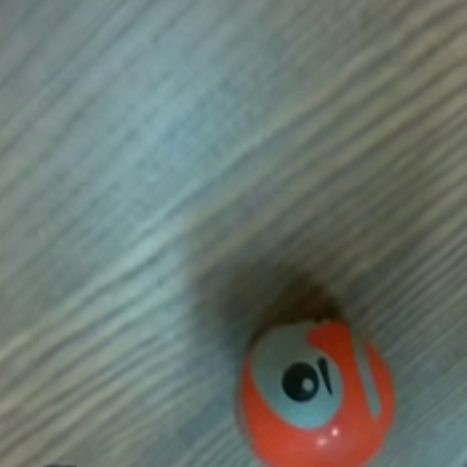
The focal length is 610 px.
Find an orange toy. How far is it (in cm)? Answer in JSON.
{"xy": [317, 402], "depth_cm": 19.8}
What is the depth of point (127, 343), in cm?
25.0
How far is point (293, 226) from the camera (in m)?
0.245
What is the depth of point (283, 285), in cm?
24.9
